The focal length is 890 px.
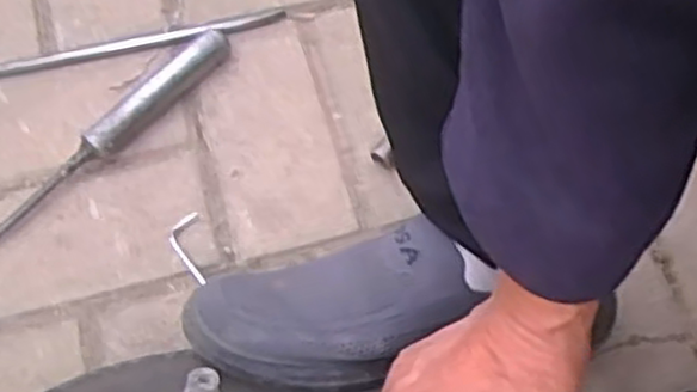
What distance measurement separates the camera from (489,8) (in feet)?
1.099

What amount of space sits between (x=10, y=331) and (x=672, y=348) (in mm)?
458

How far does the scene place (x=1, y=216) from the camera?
631 mm

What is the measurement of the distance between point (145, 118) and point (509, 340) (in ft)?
1.181

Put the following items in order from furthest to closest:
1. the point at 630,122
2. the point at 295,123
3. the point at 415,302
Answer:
the point at 295,123
the point at 415,302
the point at 630,122

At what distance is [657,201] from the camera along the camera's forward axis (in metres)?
0.351

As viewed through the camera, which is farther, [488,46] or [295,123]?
[295,123]

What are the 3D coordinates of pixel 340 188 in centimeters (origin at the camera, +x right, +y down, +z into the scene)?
(-0.6, -0.6, 65.9)

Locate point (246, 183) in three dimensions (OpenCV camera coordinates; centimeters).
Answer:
(-7.6, -0.9, 65.7)

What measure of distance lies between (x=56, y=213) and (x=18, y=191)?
0.112ft

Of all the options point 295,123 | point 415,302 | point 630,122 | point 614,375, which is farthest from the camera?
point 295,123

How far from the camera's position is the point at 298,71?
27.43 inches

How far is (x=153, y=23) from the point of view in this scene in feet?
2.312

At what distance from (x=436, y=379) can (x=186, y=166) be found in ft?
0.999

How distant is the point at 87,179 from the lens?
64.9 cm

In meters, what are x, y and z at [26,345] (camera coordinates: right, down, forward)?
(-0.221, 0.103, 0.604)

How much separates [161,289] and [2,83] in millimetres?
215

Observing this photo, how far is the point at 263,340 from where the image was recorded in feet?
1.684

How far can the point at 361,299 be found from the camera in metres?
0.519

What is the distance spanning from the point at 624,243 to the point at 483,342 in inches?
3.47

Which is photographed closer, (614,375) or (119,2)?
(614,375)

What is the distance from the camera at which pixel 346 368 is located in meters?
0.527

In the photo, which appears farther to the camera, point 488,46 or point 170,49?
point 170,49
